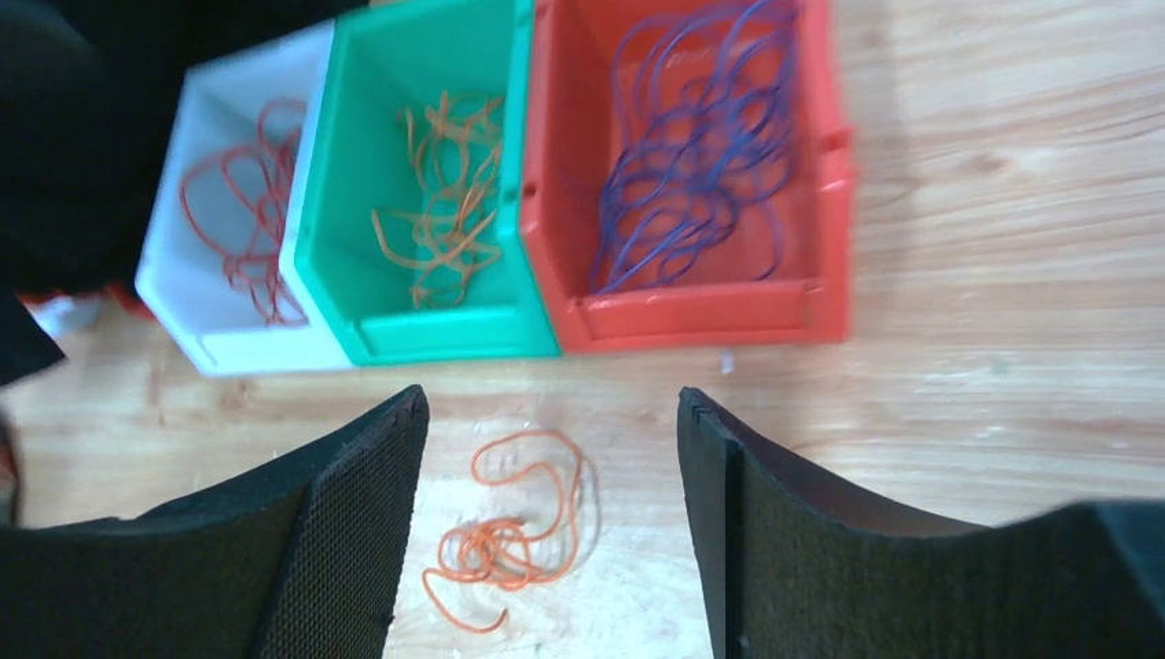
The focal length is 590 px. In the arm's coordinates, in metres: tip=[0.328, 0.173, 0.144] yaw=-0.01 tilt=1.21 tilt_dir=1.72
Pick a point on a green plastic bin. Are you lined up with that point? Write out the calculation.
Green plastic bin: pixel (418, 48)
Spot straight below the gripper: (677, 452)
Error right in the picture ≈ -0.116 m
Error up in the picture ≈ 0.212 m
Picture right, in the arm's axes = (cos(yaw), sin(yaw)) = (cos(-0.01), sin(-0.01)) = (1.000, -0.010)
Picture up, in the arm's axes = (-sin(yaw), cos(yaw)) = (0.010, 1.000)
Move = error right × picture right + error up × picture up = -0.116 × (1.000, -0.010) + 0.212 × (0.010, 1.000) = (-0.114, 0.213) m
Goal = tip + move = (0.328, 0.173) + (-0.114, 0.213) = (0.214, 0.386) m
Distance to move = √((-0.114)² + 0.213²) = 0.242 m
Lined up (within 0.02 m)? 0.242 ≥ 0.02, so no
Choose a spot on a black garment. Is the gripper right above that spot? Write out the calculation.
Black garment: pixel (83, 124)
Spot straight below the gripper: (677, 452)
Error right in the picture ≈ -0.321 m
Error up in the picture ≈ 0.192 m
Picture right, in the arm's axes = (cos(yaw), sin(yaw)) = (cos(-0.01), sin(-0.01)) = (1.000, -0.010)
Picture up, in the arm's axes = (-sin(yaw), cos(yaw)) = (0.010, 1.000)
Move = error right × picture right + error up × picture up = -0.321 × (1.000, -0.010) + 0.192 × (0.010, 1.000) = (-0.319, 0.195) m
Goal = tip + move = (0.328, 0.173) + (-0.319, 0.195) = (0.009, 0.368) m
Distance to move = √((-0.319)² + 0.195²) = 0.374 m
Lined up (within 0.02 m)? 0.374 ≥ 0.02, so no
